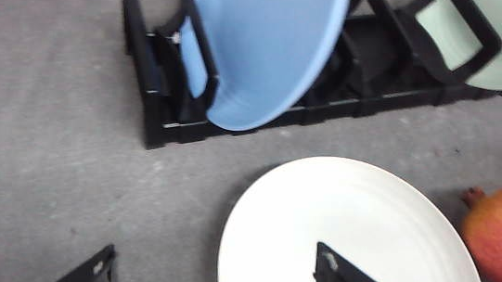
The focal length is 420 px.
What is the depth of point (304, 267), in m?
0.34
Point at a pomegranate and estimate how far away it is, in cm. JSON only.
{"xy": [485, 232], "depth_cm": 32.8}
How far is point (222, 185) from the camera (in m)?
0.36
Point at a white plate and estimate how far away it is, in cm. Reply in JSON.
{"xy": [353, 249], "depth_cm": 34.9}
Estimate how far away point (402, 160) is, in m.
0.41
